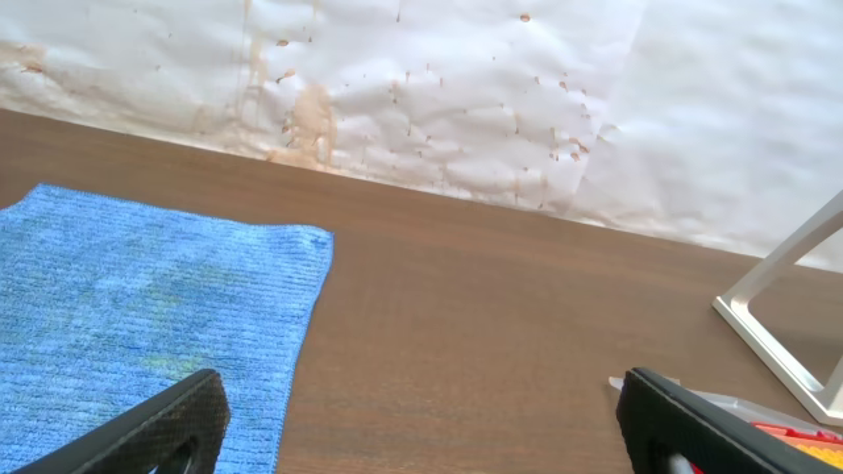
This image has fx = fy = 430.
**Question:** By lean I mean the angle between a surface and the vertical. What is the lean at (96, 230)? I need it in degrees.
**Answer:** 90

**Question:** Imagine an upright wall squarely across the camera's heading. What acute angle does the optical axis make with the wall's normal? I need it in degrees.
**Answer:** 29

